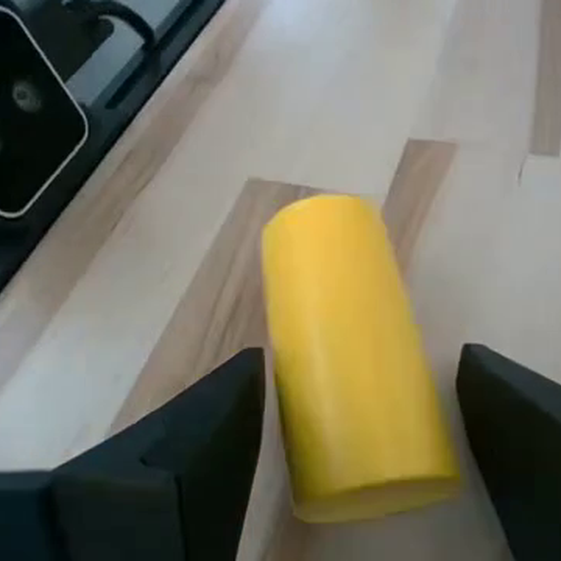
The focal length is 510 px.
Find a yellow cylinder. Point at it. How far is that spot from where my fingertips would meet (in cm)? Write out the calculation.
Where the fingertips would meet: pixel (365, 369), depth ≈ 10.9 cm
Yellow cylinder: pixel (370, 458), depth ≈ 7.8 cm
Forward = object depth − fingertip depth = 7.8 − 10.9 = -3.1 cm
Right of the fingertips ≈ -0.2 cm
Down from the fingertips ≈ 0.9 cm
Distance = √(forward² + right² + down²) = √((-3.1)² + (-0.2)² + 0.9²) = 3.2 cm
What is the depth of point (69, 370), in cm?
12.0
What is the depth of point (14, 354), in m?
0.124
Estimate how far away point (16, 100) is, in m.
0.137
